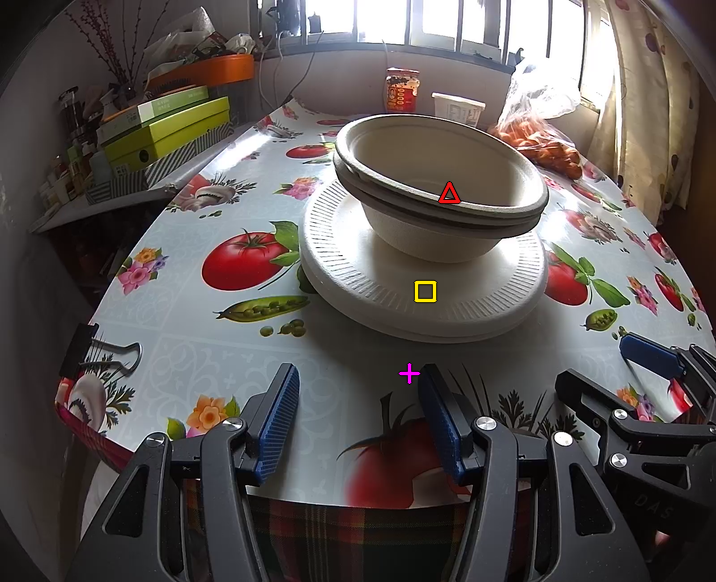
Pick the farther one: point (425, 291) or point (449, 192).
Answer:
point (449, 192)
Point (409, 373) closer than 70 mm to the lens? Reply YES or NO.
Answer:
NO.
